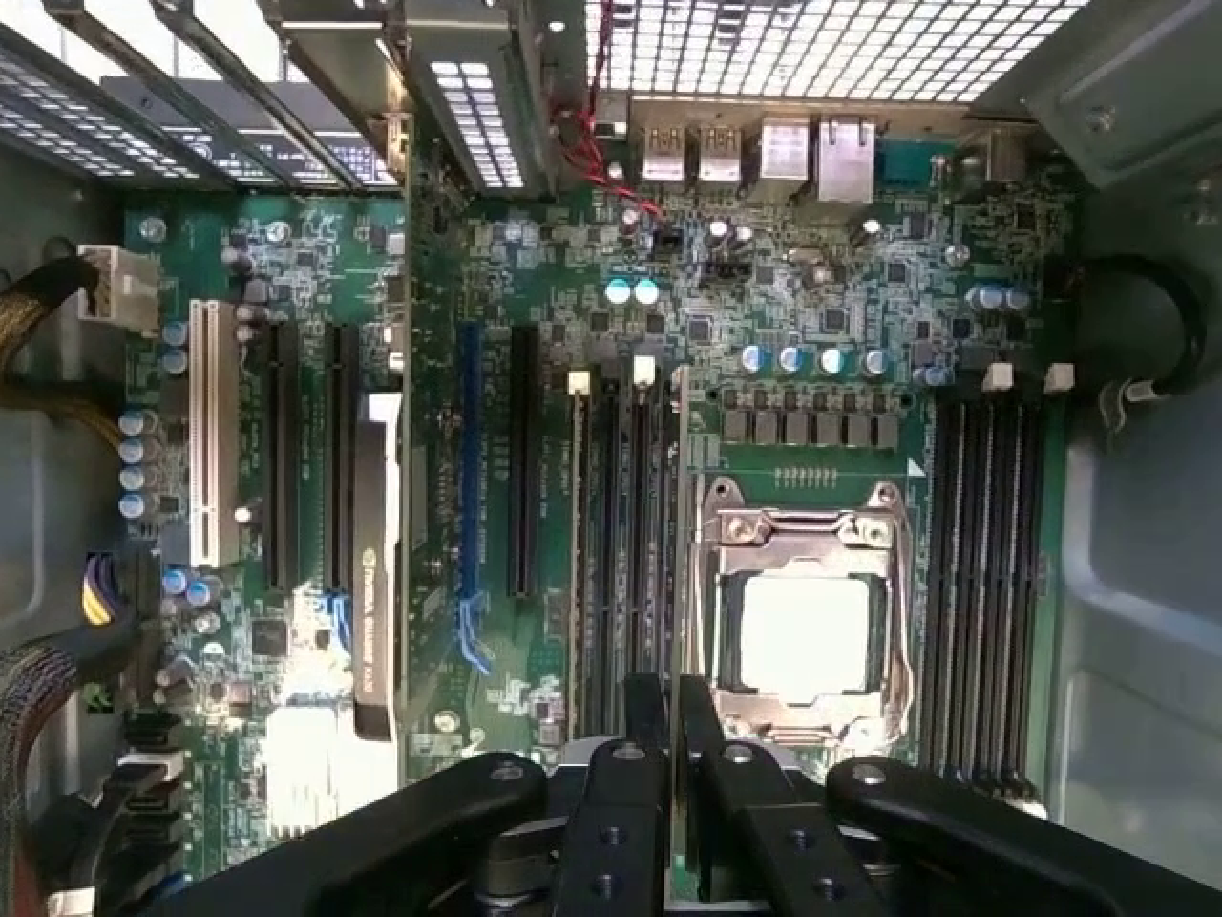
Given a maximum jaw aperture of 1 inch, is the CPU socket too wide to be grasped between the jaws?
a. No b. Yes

b.

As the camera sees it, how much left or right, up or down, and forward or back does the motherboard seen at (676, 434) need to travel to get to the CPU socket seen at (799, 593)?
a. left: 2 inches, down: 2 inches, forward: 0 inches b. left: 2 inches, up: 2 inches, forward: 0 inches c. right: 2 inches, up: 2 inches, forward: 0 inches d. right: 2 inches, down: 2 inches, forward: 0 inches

d.

